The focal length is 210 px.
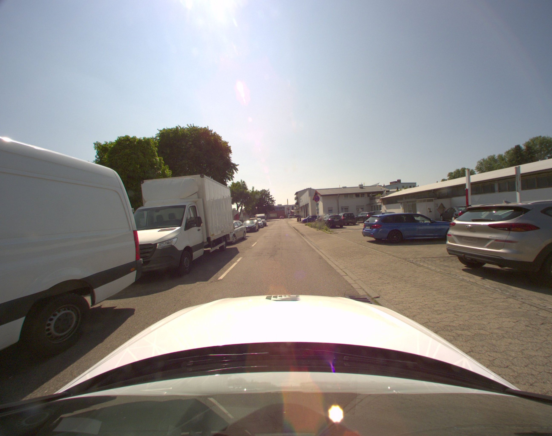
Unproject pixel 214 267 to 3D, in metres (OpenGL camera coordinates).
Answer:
(-2.17, -1.69, -6.90)

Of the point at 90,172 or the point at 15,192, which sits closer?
the point at 15,192

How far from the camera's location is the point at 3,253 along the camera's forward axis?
2.11 metres

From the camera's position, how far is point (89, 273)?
9.83 ft

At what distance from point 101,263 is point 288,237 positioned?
12522 millimetres

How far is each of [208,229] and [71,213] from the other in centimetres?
491

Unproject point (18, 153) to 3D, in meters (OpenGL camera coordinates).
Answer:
(-3.10, 0.74, -2.45)

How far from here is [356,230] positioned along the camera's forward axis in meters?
17.3

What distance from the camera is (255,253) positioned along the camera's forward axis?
911 centimetres

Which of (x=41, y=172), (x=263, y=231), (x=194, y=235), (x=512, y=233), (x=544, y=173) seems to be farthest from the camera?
(x=263, y=231)

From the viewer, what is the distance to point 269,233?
63.0 feet

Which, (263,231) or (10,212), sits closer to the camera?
(10,212)

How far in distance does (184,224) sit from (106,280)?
3.19 m

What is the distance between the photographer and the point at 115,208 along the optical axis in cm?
371

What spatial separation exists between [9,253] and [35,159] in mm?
1215

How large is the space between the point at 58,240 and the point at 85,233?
1.24ft

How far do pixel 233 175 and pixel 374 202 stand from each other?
28488 millimetres

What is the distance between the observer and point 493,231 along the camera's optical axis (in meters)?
4.20

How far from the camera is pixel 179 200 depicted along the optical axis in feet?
22.6

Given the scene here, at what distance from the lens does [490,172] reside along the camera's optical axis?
810 inches

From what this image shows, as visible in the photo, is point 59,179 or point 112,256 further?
point 112,256

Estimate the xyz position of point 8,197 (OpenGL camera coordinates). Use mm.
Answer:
(-2952, 213, -2249)

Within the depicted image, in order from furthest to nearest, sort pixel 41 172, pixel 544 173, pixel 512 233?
pixel 544 173
pixel 512 233
pixel 41 172
